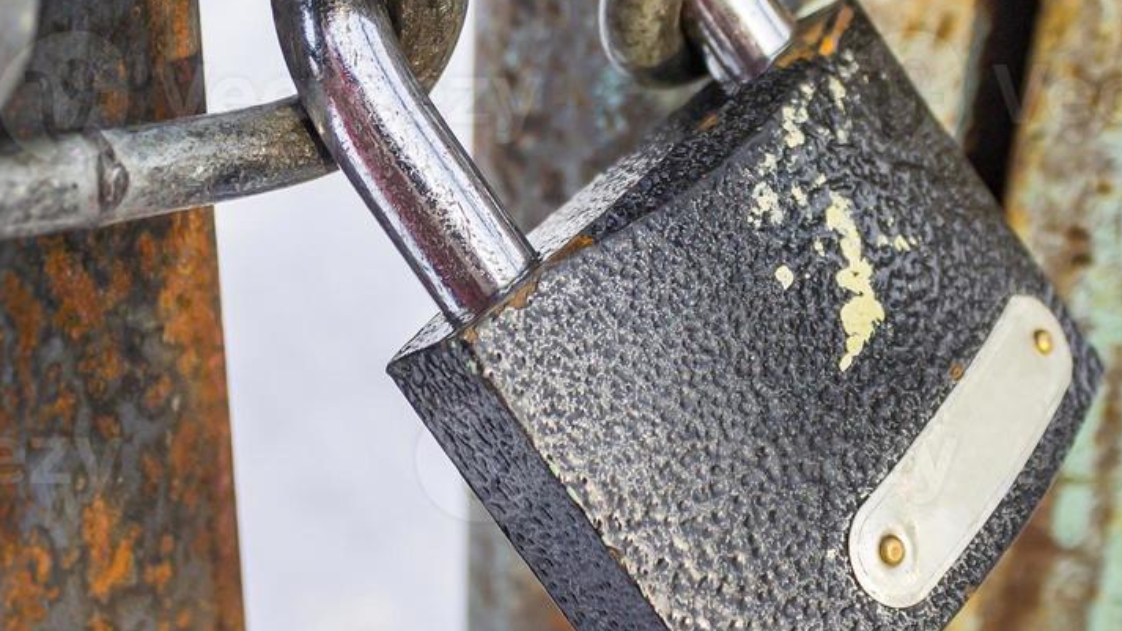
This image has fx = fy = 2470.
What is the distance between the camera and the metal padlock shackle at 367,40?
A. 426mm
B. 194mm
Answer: B
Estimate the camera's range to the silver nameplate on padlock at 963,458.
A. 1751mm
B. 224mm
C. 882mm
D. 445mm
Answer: B
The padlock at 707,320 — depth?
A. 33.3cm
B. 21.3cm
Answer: B
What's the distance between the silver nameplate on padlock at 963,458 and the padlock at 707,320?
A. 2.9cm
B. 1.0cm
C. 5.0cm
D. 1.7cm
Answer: A
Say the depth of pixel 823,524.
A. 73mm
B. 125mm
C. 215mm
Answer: C
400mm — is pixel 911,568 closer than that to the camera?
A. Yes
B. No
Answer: A
